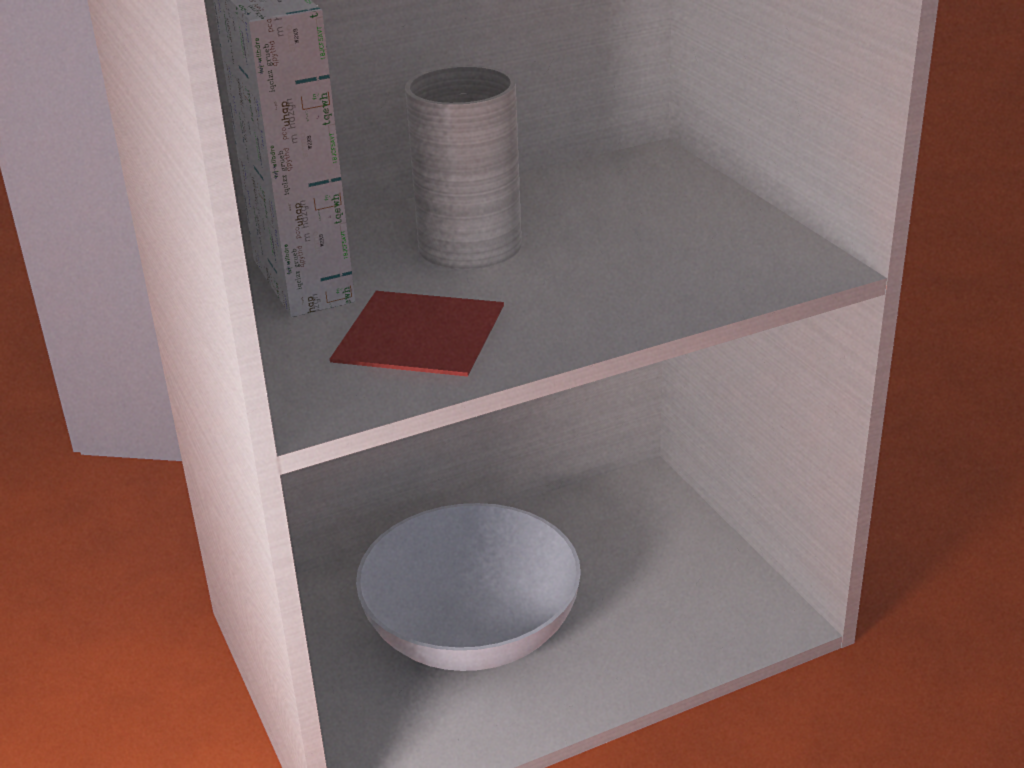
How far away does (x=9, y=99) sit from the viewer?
1.054m

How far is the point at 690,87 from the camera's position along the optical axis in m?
0.978

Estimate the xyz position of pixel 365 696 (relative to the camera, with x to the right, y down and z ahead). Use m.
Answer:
(-0.102, 0.218, 0.955)

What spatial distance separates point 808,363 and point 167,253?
1.417ft

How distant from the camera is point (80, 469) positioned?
1218mm

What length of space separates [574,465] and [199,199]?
0.565 meters

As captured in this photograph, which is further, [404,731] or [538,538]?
[538,538]

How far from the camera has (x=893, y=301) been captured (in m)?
0.842

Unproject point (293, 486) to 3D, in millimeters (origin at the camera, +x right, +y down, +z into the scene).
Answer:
(-164, 77, 1027)

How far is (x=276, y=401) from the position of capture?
2.427ft

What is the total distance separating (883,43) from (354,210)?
1.197 ft

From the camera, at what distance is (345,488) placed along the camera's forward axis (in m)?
1.049

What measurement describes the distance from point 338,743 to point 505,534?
8.34 inches

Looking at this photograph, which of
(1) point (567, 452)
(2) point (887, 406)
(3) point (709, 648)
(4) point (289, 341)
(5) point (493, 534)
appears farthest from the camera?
(2) point (887, 406)

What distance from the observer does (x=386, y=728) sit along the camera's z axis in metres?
0.929

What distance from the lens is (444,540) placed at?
105.0cm

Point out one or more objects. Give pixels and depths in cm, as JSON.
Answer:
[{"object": "bowl", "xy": [468, 585], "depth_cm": 104.2}]

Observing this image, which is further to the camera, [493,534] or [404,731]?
[493,534]
